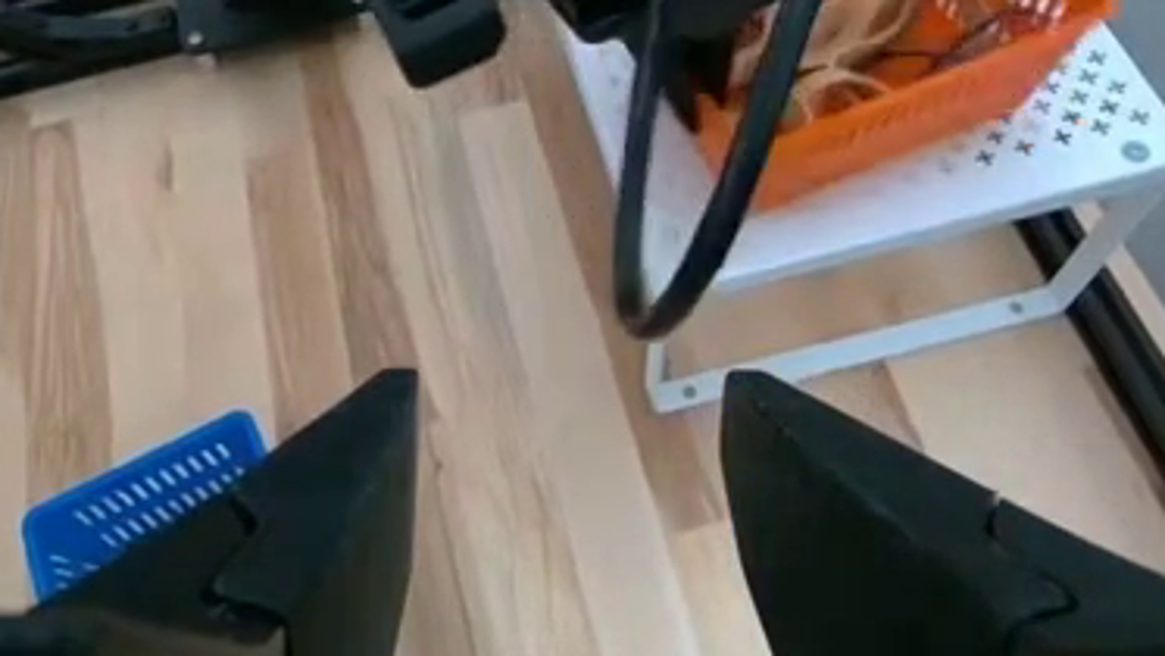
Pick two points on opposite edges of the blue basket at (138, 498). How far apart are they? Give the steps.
Physical size ~ 11.4 cm
Edges: (30, 559), (254, 423)
Size in the image = sqrt((254 - 30)**2 + (559 - 423)**2) = 262 px
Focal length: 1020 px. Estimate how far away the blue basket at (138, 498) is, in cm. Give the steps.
Distance = focal length * physical size / size in the image = 1020 * 11.4 / 262 = 44.4 cm
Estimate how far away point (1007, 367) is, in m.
0.50
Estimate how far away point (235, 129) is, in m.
0.63
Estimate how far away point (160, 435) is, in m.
0.53
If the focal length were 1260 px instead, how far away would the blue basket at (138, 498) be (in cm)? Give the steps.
Distance = focal length * physical size / size in the image = 1260 * 11.4 / 262 = 54.8 cm
